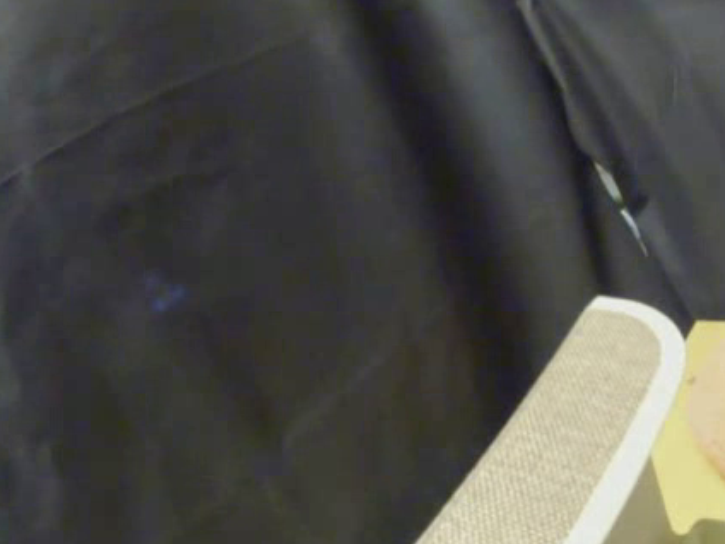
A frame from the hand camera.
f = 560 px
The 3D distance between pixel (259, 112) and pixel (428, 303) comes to 30cm.
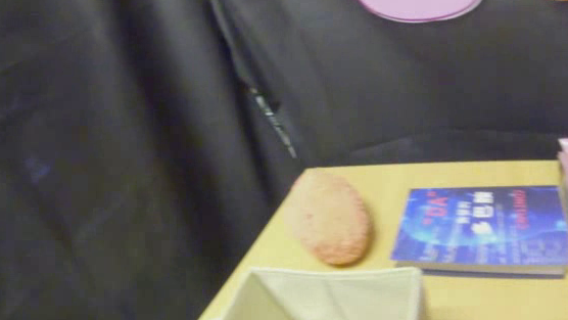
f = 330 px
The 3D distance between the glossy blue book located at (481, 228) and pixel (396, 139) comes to 45cm.
